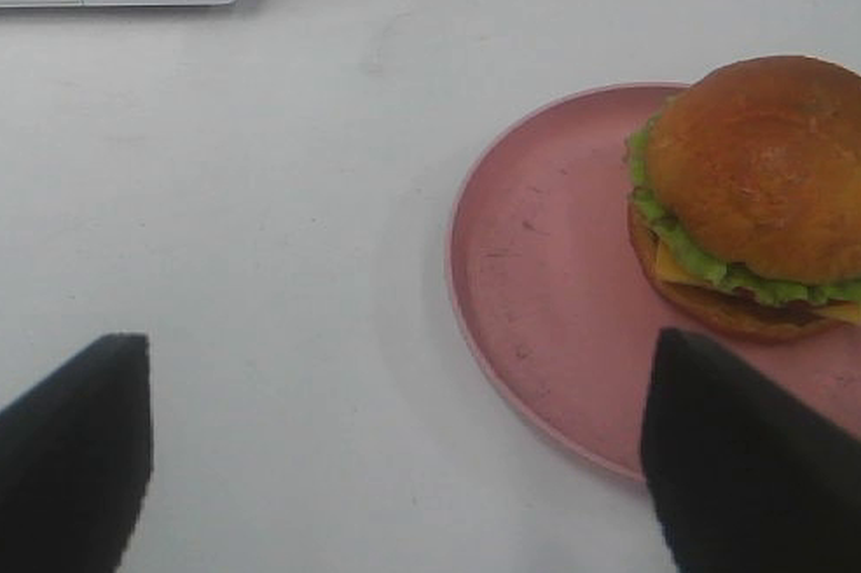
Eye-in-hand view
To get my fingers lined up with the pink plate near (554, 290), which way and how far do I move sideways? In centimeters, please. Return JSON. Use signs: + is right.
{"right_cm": 7.7}
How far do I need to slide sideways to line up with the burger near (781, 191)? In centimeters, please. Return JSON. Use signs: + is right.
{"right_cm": 14.0}
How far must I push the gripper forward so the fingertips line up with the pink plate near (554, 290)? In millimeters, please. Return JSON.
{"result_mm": 247}
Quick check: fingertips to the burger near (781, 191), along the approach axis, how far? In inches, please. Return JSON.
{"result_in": 7.2}
